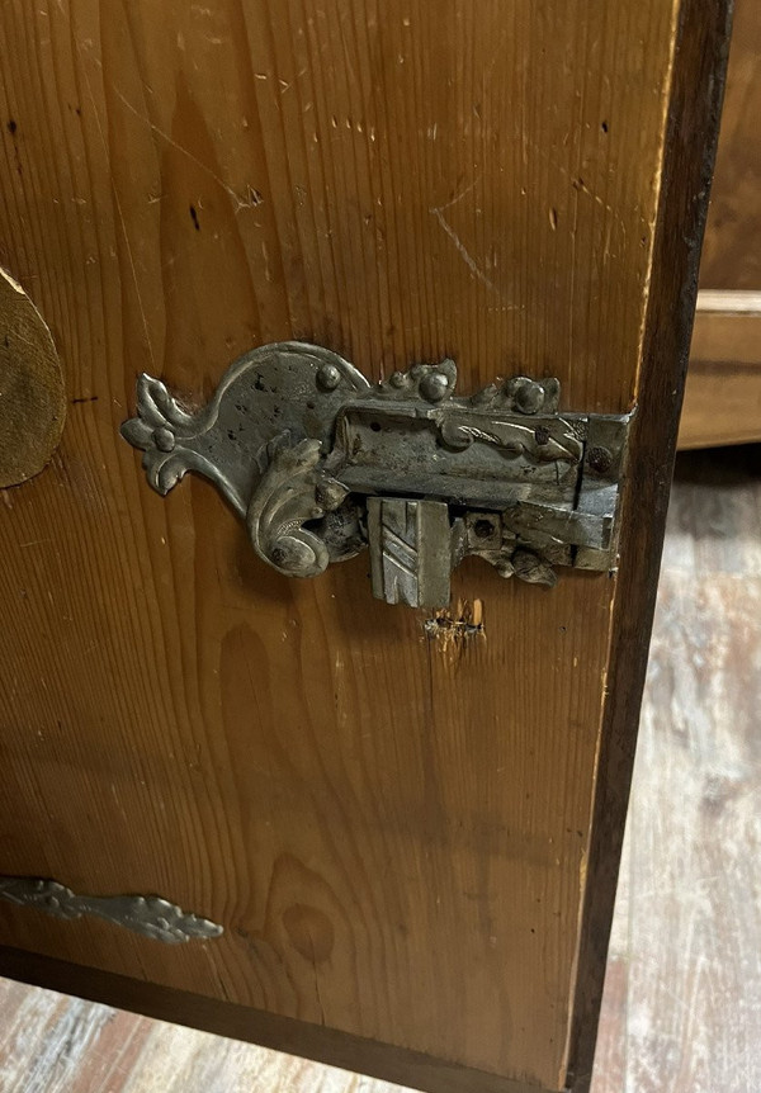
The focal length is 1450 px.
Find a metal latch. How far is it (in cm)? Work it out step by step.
Location: (392, 468)
Edges: (122, 426), (617, 502)
Span in the image = √((617 - 122)² + (502 - 426)²) = 501 px
Physical span ≈ 19.0 cm
Depth = focal length · physical span / span in the image = 1450 · 19.0 / 501 = 55.0 cm
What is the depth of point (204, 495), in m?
0.597
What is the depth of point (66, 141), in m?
0.527
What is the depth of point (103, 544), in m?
0.631
